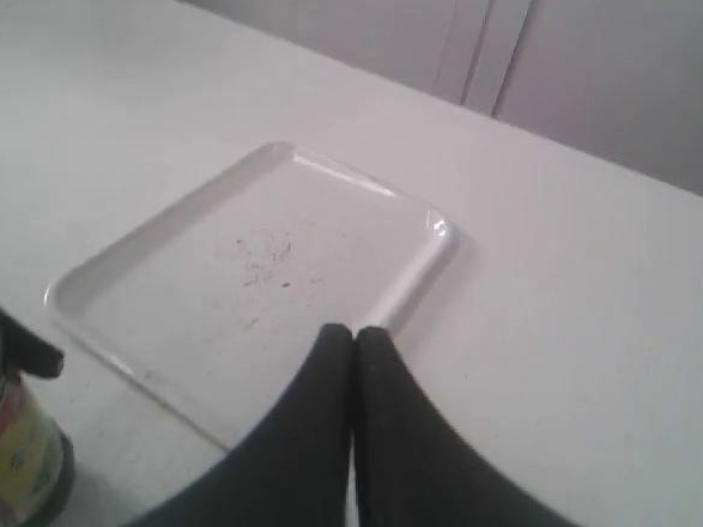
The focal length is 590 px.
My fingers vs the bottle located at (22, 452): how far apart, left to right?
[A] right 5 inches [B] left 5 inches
B
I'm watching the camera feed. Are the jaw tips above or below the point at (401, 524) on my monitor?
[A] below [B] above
B
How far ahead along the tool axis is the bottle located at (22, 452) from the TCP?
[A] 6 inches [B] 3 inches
B
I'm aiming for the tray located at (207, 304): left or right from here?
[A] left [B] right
A
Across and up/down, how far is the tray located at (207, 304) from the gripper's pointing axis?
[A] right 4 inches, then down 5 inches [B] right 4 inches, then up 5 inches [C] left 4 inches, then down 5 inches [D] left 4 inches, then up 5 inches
C
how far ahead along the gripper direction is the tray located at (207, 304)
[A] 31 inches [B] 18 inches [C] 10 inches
C
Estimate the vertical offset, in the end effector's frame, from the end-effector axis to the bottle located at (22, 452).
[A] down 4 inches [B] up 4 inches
A
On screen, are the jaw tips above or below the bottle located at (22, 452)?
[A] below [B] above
B
